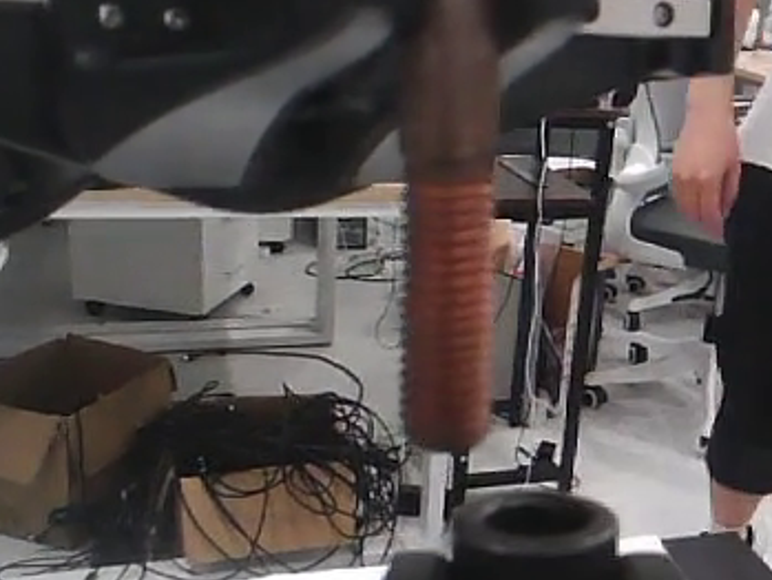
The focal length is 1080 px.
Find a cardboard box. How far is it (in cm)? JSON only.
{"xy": [32, 430], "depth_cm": 197.1}
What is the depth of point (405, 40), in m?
0.102
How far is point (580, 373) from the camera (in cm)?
243.4
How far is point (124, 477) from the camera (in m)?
2.049
